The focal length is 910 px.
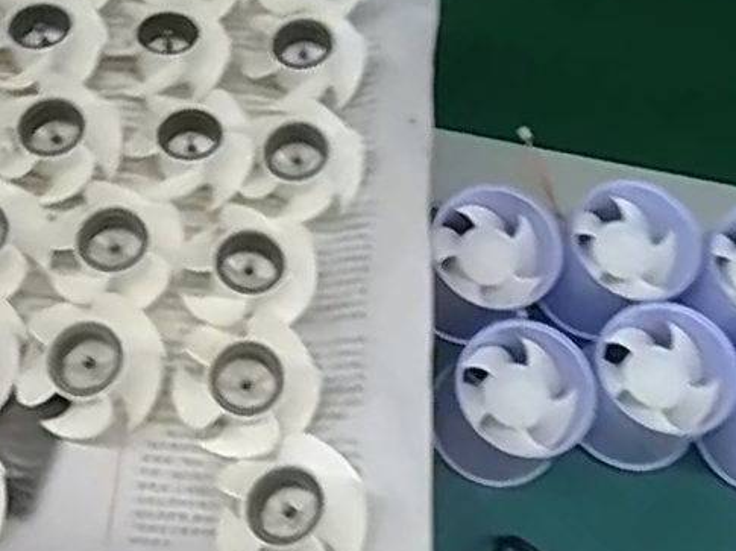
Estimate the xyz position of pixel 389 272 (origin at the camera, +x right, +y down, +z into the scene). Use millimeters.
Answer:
(7, -1, 303)

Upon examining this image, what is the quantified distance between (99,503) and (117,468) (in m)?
0.012

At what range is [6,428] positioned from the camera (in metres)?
0.278

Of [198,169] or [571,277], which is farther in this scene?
[571,277]

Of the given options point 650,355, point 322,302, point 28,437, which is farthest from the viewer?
point 650,355

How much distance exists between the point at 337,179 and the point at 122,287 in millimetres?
80

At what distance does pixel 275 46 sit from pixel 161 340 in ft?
0.387

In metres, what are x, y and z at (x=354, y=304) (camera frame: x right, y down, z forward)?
(-0.005, 0.009, 0.303)

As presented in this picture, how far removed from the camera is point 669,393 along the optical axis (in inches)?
14.02

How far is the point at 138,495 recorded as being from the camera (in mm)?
277

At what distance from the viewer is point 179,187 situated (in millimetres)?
306

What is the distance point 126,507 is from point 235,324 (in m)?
0.065

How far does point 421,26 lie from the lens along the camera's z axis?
13.38 inches

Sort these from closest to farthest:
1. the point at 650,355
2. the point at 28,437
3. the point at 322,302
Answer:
the point at 28,437, the point at 322,302, the point at 650,355

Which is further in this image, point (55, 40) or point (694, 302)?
point (694, 302)

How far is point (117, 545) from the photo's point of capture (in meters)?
0.268

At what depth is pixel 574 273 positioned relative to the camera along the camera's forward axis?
1.214 ft

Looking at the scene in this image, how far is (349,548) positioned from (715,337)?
178 millimetres

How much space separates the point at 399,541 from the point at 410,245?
95 millimetres

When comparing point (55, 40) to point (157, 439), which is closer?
point (157, 439)

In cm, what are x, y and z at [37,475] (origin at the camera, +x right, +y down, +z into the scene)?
(-10.2, 6.2, 27.6)

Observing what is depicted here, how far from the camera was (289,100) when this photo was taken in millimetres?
331

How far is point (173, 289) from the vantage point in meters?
0.300
